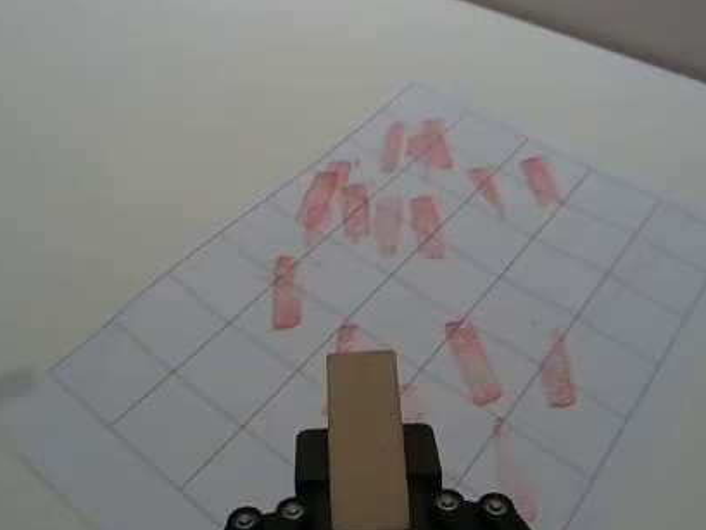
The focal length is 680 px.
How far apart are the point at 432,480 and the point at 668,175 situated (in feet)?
0.874

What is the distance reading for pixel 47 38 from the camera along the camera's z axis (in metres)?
0.423

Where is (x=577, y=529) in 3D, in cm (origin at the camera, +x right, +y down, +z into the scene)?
(8.1, 9.6, 24.5)

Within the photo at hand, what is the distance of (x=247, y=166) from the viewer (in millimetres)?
357

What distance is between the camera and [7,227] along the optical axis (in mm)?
333

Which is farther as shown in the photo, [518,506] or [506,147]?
[506,147]

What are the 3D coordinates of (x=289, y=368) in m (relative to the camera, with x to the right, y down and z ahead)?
(-0.027, 0.043, 0.284)

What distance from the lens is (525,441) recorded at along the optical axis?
265mm

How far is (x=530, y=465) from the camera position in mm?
259

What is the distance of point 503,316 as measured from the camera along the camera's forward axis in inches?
11.83

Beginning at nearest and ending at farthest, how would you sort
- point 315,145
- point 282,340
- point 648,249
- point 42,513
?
point 42,513, point 282,340, point 648,249, point 315,145

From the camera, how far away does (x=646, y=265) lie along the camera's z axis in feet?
1.048

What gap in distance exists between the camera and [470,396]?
0.277m

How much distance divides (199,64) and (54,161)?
0.105 meters

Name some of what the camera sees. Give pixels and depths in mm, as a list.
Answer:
- stamp [366,454]: 157 mm

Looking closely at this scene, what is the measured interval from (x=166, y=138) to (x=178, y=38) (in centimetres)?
9.1

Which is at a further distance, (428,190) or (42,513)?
(428,190)

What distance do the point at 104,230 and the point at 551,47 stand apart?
29.1 centimetres
